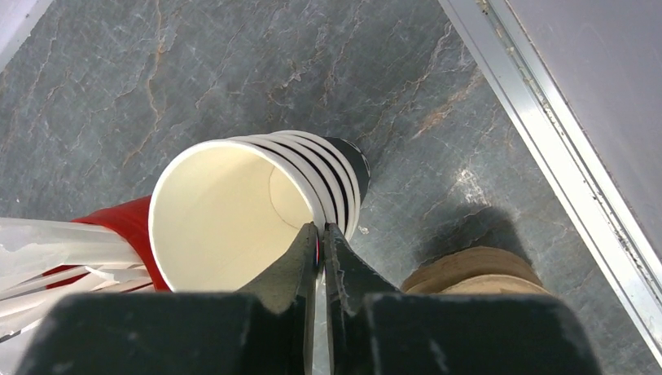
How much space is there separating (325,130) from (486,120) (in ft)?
0.433

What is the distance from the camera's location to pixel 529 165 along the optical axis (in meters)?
0.274

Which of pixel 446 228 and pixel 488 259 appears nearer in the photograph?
pixel 488 259

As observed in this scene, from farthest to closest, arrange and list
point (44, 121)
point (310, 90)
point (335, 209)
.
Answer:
point (44, 121) → point (310, 90) → point (335, 209)

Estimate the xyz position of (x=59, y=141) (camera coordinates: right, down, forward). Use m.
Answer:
(-0.325, -0.055, 0.412)

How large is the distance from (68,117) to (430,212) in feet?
1.359

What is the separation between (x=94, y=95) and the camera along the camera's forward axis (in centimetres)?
38.3

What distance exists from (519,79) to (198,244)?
25.5 cm

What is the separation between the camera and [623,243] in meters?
0.273

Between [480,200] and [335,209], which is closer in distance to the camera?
[335,209]

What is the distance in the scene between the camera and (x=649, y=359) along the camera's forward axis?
0.912 feet

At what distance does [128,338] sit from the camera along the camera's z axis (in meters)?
0.031

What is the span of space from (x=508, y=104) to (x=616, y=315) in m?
0.186

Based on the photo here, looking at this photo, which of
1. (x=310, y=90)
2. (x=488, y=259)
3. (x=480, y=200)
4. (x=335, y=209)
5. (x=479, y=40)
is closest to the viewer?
(x=335, y=209)

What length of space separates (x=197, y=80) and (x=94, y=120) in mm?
148

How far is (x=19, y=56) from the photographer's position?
0.402 m

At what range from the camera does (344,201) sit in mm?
187

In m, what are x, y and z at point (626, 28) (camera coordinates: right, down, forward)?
(0.138, -0.074, 0.166)

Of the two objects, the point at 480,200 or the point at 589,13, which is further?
the point at 480,200

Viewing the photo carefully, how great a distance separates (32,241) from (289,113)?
216 millimetres

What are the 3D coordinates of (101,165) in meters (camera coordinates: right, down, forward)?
(-0.266, -0.025, 0.401)

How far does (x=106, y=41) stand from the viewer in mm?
363

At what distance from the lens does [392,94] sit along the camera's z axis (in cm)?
29.1
